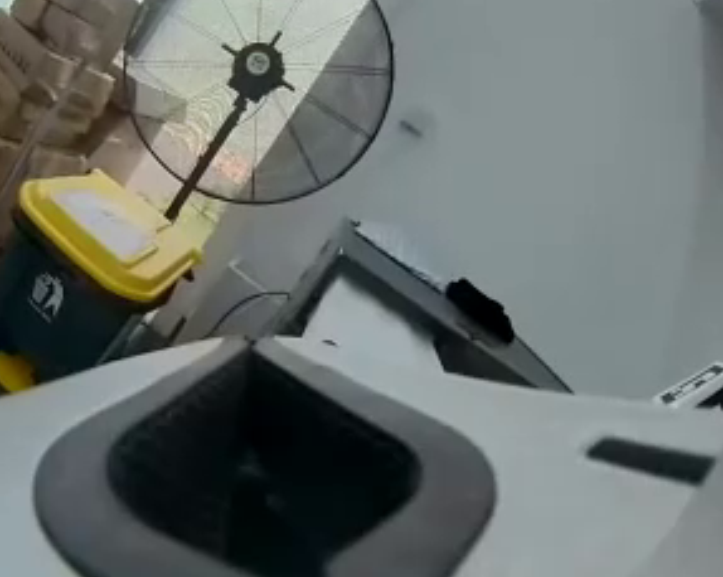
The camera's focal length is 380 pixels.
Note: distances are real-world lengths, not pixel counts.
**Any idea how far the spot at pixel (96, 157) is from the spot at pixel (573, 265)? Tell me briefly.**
Around 177cm, point to point.

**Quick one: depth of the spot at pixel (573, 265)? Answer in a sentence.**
It's about 142cm away.

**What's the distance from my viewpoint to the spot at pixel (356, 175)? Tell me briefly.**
130cm.

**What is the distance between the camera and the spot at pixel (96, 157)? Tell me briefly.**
Somewhere near 106cm.

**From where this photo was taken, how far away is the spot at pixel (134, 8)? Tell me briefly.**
About 80cm.

